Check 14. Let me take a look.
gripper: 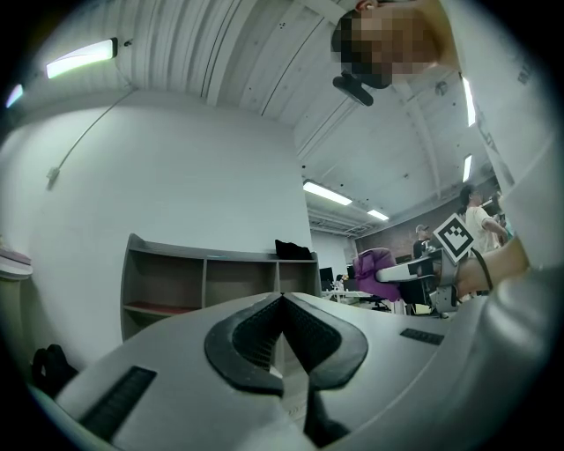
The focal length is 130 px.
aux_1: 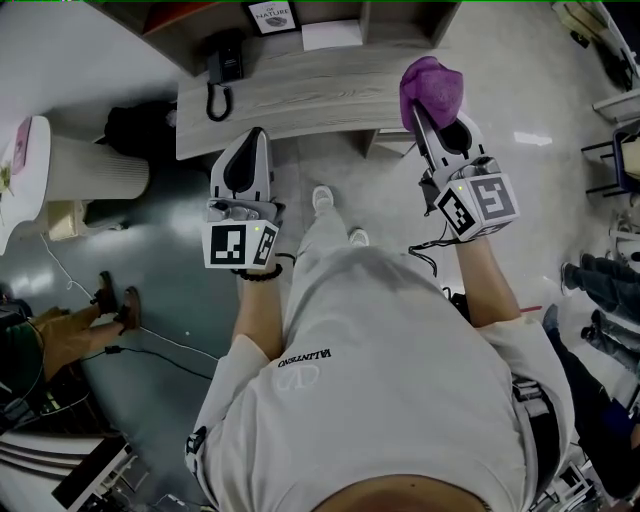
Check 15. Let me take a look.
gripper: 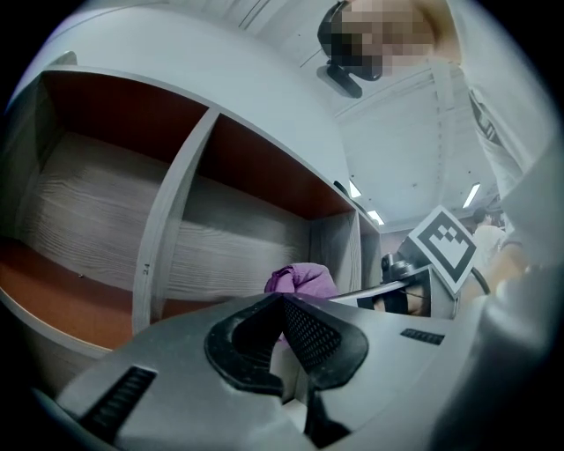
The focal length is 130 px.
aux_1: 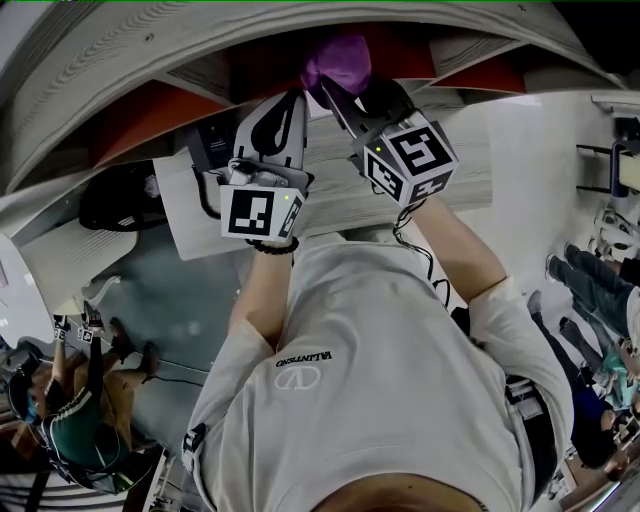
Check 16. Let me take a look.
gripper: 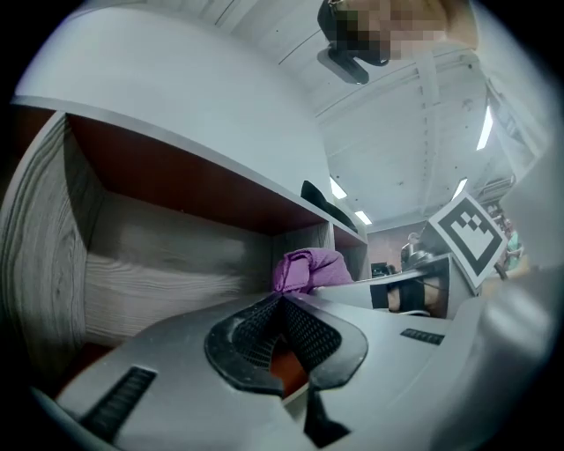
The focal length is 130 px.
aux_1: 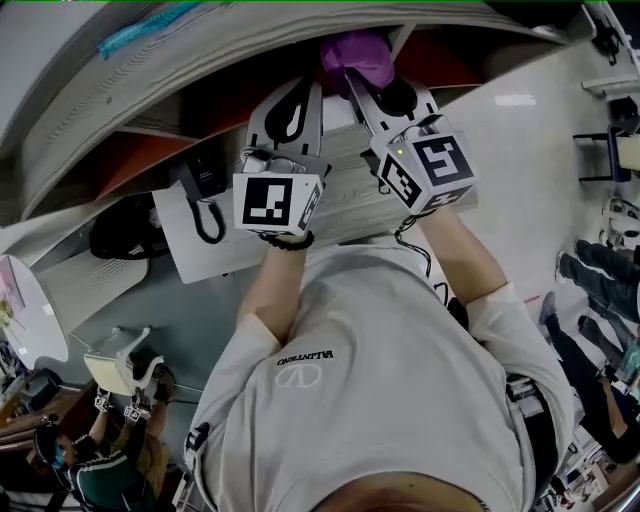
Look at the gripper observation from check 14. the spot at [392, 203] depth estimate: 10 ft
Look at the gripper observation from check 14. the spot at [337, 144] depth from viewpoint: 5 ft
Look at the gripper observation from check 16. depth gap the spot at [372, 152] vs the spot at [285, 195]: 5 ft
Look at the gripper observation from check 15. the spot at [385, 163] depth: 6 ft
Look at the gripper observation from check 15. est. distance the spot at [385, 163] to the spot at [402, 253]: 8 ft
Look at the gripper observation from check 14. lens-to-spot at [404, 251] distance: 11 ft
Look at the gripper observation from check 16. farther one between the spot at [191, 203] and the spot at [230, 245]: the spot at [230, 245]
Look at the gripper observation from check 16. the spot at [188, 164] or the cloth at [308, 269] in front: the spot at [188, 164]
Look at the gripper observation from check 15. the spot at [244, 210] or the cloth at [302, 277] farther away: the spot at [244, 210]
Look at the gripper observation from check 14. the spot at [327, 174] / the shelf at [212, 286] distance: 8 ft
